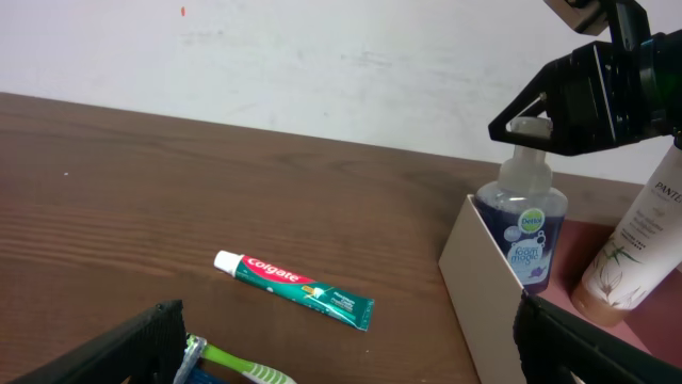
Q: Quick one: is the tube at (346,307) under 60 mm wide? Answer in JSON.
A: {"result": true}
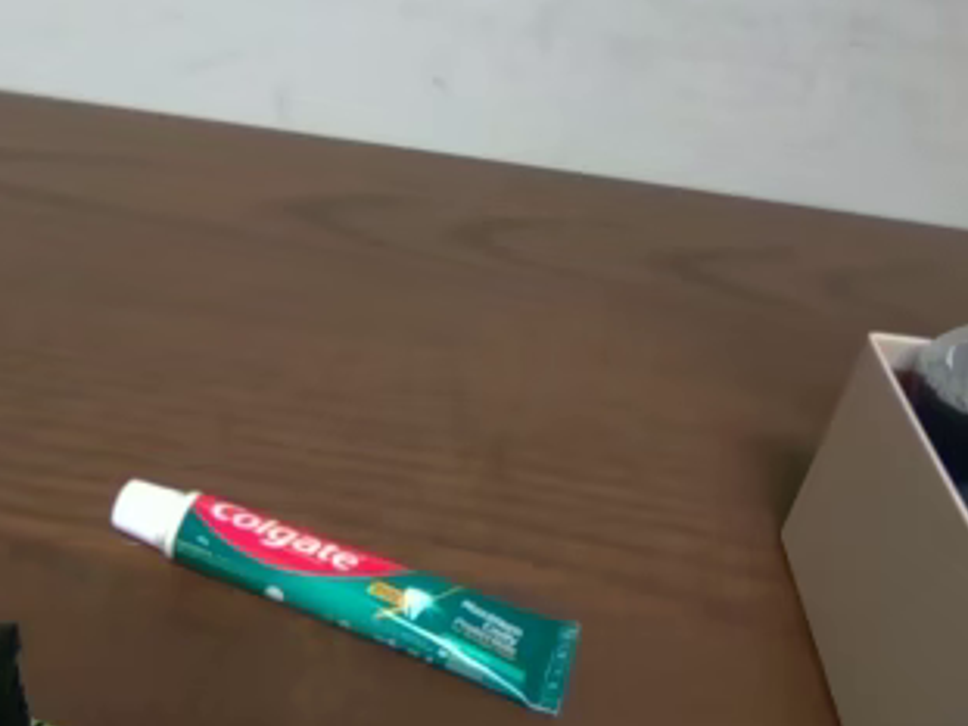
Q: Quick one: is the toothpaste tube under 10 mm wide? Answer in JSON.
A: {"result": false}
